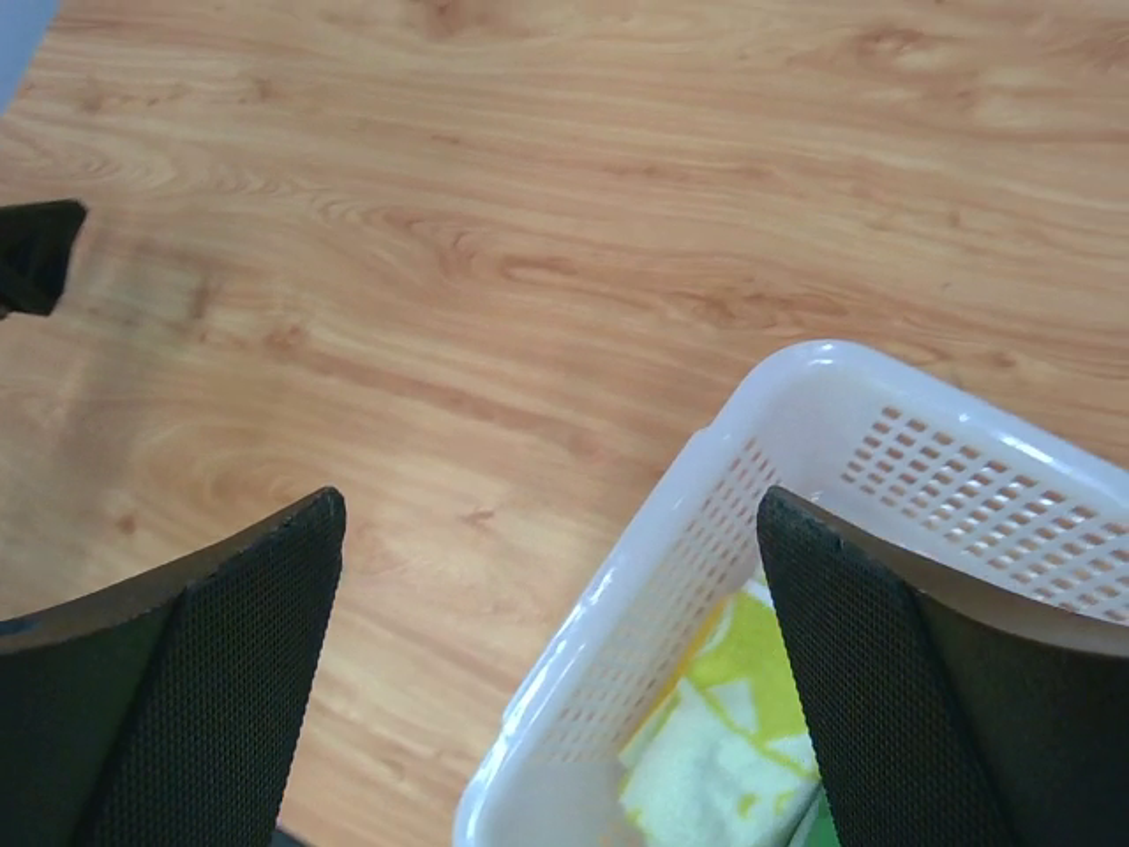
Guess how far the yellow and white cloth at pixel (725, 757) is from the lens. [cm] about 27.7 centimeters
